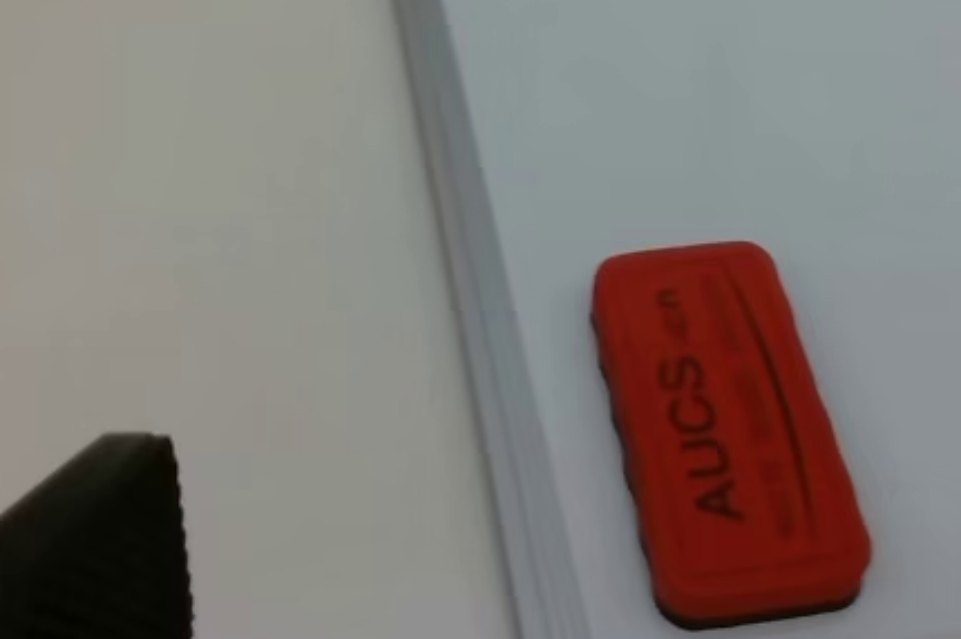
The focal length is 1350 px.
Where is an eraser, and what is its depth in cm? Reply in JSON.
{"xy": [729, 434], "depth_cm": 37.9}
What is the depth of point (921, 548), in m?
0.383
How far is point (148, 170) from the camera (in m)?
0.467
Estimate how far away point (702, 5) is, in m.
0.521
